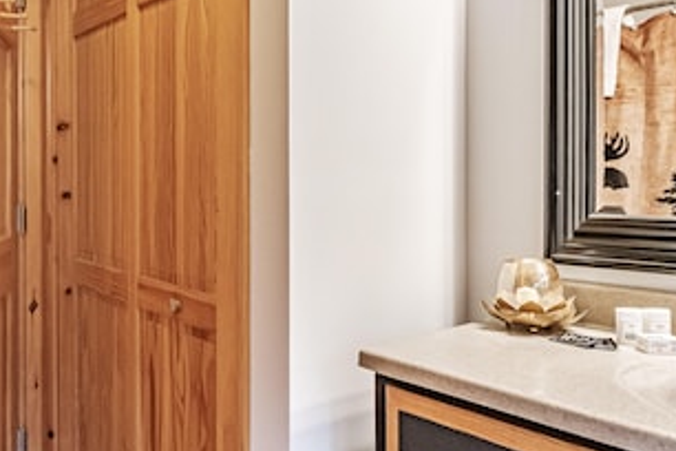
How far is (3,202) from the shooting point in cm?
176

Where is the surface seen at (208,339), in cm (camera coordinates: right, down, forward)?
(-31, 27, 148)

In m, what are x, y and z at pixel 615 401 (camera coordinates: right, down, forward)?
(0.36, 0.23, 0.97)

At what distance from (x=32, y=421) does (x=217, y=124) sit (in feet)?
4.36

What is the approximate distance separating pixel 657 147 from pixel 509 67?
353 mm

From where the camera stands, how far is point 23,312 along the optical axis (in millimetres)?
1955

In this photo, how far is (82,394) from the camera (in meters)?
1.99

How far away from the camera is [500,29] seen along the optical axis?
63.0 inches

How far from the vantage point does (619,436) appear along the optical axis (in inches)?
34.8

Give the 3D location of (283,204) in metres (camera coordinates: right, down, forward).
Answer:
(-0.11, -0.04, 1.24)

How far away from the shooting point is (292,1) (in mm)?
1213

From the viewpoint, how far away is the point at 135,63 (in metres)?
1.64

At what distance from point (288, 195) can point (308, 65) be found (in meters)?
0.26

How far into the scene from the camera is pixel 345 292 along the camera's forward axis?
136cm

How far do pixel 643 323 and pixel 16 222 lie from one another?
171cm

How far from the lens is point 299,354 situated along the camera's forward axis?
50.1 inches

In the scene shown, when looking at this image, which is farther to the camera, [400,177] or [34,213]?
[34,213]

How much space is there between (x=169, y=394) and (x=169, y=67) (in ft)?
2.75

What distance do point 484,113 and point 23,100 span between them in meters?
1.40

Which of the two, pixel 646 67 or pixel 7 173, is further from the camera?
pixel 7 173
